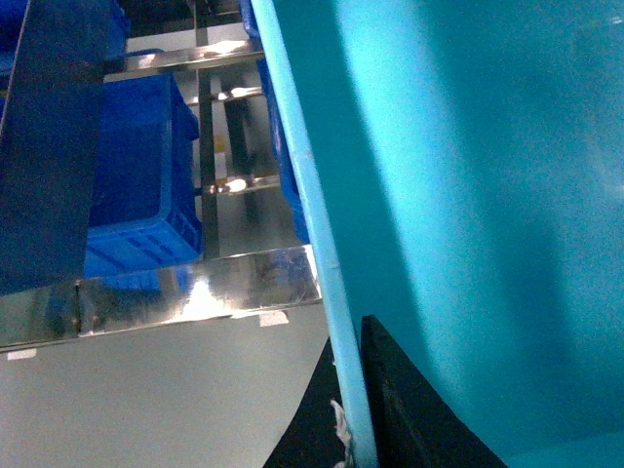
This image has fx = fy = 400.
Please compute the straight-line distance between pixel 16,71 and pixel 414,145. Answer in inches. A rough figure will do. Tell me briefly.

Measured point to point, pixel 16,71 and pixel 414,145 are 10in apart.

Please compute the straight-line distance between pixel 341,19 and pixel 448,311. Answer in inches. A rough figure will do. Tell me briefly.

Measured point to point, pixel 341,19 and pixel 448,311 are 5in apart.

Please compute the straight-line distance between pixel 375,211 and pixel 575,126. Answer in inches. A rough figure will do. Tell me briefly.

Measured point to point, pixel 375,211 and pixel 575,126 are 4in apart.

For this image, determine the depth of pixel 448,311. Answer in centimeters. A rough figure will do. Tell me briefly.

The estimated depth of pixel 448,311 from the camera is 17cm.

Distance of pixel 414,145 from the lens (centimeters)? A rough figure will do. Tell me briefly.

Along the camera's viewing axis, pixel 414,145 is 17cm out.

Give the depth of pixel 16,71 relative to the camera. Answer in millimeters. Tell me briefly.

The camera is separated from pixel 16,71 by 261mm.

